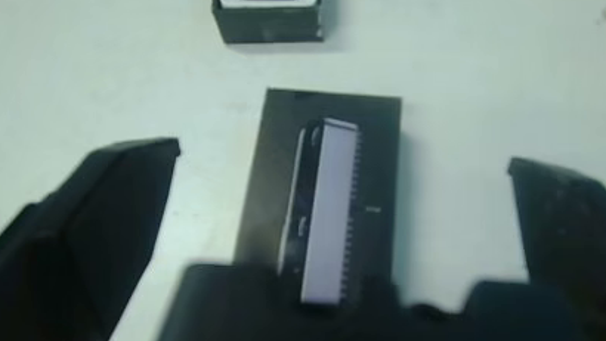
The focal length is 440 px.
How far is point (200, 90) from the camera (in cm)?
20.3
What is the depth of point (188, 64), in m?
0.21
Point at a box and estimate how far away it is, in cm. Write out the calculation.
Position in the image: (317, 223)
Edge pixels: (247, 193), (393, 204)
Size in the image = √((393 − 247)² + (204 − 193)²) = 146 px
True size ≈ 5.2 cm
Distance from the camera = focal length × true size ÷ size in the image = 440 × 5.2 ÷ 146 = 15.7 cm
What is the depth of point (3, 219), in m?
0.18
